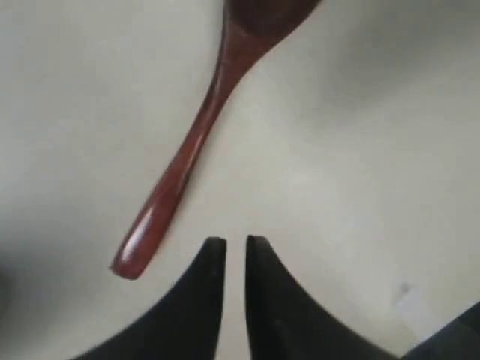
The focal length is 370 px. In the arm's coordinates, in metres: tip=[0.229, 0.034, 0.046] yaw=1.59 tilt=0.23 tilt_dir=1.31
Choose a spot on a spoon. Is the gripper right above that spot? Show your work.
Spoon: pixel (256, 24)
Spot straight below the gripper: (207, 177)
Error right in the picture ≈ 0.020 m
Error up in the picture ≈ 0.069 m
Picture right, in the arm's axes = (cos(yaw), sin(yaw)) = (cos(1.59), sin(1.59)) = (-0.019, 1.000)
Picture up, in the arm's axes = (-sin(yaw), cos(yaw)) = (-1.000, -0.019)
Move = error right × picture right + error up × picture up = 0.020 × (-0.019, 1.000) + 0.069 × (-1.000, -0.019) = (-0.069, 0.019) m
Target = tip + move = (0.229, 0.034) + (-0.069, 0.019) = (0.160, 0.053) m
Length of the move = √((-0.069)² + 0.019²) = 0.072 m
Lined up (within 0.02 m)? 0.072 ≥ 0.02, so no
